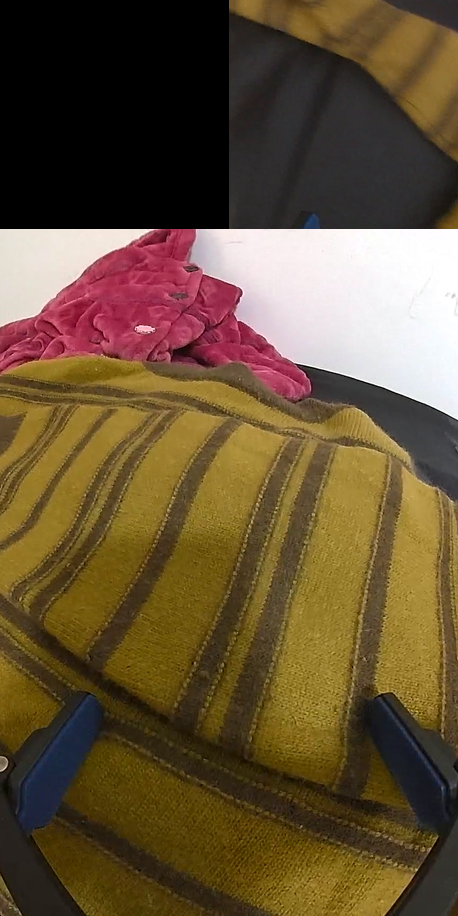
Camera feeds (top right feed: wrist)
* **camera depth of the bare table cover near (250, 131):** 20.6 cm.
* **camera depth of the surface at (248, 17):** 24.4 cm.
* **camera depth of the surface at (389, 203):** 18.5 cm.
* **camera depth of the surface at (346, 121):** 20.9 cm.
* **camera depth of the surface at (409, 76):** 20.8 cm.
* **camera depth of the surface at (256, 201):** 18.7 cm.
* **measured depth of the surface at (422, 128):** 20.3 cm.
